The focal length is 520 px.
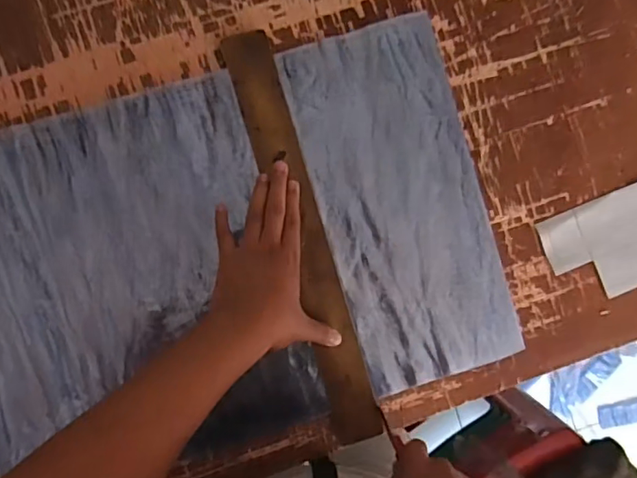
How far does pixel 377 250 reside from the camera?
558 mm

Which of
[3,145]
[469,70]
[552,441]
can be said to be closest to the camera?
[3,145]

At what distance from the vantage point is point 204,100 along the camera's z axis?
0.543 metres

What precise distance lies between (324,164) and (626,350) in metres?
1.359

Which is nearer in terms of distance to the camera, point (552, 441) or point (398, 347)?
point (398, 347)

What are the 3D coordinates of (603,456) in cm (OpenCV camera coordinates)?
(46.7, 35.6, 87.1)

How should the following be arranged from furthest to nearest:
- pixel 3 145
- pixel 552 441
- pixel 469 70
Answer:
pixel 552 441, pixel 469 70, pixel 3 145

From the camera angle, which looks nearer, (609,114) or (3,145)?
(3,145)

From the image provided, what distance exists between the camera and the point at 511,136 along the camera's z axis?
22.67 inches

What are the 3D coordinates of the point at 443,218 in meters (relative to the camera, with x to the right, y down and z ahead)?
(0.132, -0.021, 0.557)

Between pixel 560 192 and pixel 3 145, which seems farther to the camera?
pixel 560 192

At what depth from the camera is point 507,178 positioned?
0.576 metres

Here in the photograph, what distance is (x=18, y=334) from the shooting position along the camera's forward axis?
1.694 ft

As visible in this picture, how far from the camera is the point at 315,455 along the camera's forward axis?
56.3cm

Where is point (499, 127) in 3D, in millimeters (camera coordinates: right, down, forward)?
(197, -121, 576)

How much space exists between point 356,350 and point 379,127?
236 mm

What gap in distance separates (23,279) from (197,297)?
0.173 meters

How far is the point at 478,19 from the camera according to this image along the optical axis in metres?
0.575

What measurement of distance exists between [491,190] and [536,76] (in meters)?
0.134

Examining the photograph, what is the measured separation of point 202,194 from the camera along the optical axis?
541 millimetres

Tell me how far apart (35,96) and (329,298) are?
0.370 m

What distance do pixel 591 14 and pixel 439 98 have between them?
0.657 ft

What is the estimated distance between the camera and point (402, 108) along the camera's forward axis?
55.2 cm
